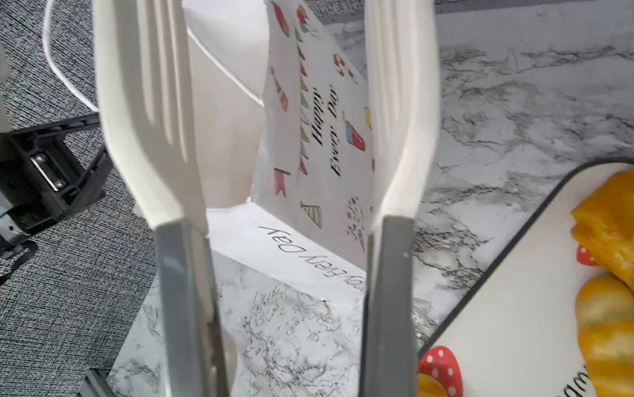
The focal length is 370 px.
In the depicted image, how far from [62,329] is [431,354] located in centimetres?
62.4

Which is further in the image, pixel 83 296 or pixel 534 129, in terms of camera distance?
pixel 83 296

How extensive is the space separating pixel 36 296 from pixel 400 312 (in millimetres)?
717

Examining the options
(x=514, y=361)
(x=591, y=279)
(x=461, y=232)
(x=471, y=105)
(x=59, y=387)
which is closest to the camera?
(x=591, y=279)

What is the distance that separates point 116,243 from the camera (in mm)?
662

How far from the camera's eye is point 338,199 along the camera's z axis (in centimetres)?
29.9

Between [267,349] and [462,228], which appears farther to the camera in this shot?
[267,349]

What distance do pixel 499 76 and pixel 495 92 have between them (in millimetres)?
22

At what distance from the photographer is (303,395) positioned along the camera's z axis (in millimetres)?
422

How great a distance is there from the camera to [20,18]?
0.51 m

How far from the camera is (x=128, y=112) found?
6.6 cm

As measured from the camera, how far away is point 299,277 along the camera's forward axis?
1.157 feet

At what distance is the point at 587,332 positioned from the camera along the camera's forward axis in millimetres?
291

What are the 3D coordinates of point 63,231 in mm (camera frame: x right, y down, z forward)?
(-429, 53, 593)

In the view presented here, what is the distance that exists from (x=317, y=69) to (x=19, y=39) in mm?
481

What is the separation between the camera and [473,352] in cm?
34.8

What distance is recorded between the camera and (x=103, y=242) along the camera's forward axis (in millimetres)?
645

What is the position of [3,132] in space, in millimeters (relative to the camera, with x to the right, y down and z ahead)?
(-233, -46, 262)

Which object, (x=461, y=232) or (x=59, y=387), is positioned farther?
(x=59, y=387)

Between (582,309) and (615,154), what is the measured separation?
149 millimetres

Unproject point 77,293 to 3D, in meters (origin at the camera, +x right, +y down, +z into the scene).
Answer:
(-0.429, 0.159, 0.624)

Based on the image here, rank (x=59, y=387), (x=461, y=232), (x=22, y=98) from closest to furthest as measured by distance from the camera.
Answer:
(x=461, y=232), (x=22, y=98), (x=59, y=387)

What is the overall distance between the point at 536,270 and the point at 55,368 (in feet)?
2.48
